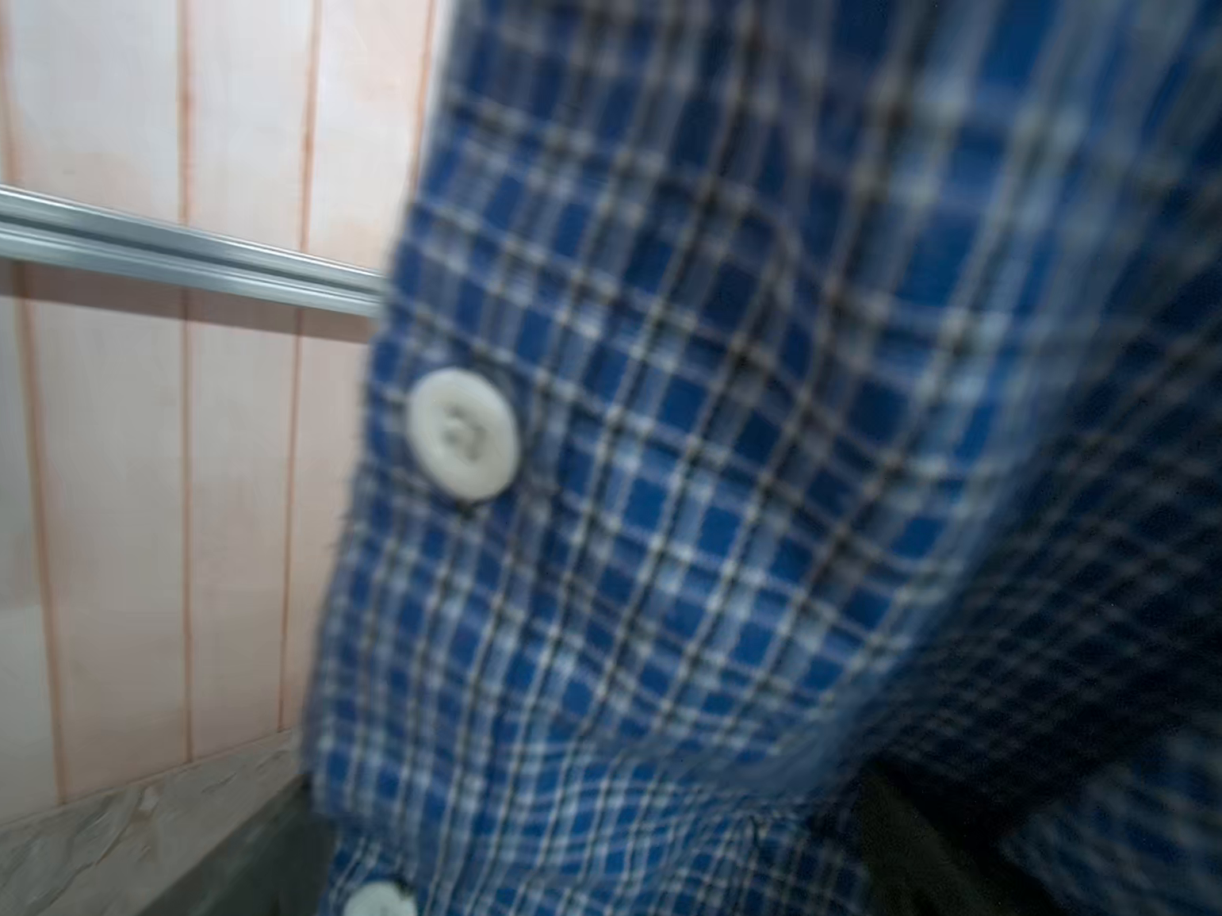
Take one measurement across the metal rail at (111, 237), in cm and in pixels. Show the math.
Real size: about 3.1 cm
Edges: (103, 273), (117, 213)
Size in the image = sqrt((117 - 103)^2 + (273 - 213)^2) = 62 px
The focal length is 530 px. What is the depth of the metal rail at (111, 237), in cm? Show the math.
Distance = focal length * real size / size in the image = 530 * 3.1 / 62 = 26.5 cm
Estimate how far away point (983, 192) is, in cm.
3.8
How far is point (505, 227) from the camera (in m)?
0.053
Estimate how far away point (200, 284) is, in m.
0.313
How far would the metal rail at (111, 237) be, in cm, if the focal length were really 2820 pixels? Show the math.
Distance = focal length * real size / size in the image = 2820 * 3.1 / 62 = 141.0 cm
